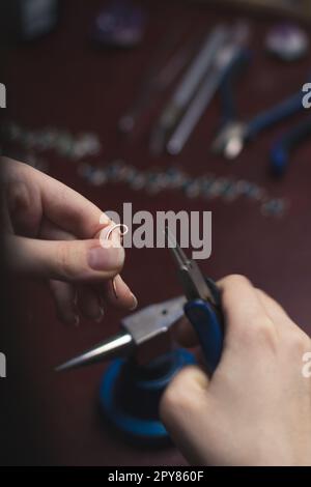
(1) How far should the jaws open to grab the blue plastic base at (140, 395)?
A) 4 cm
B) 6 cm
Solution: B)
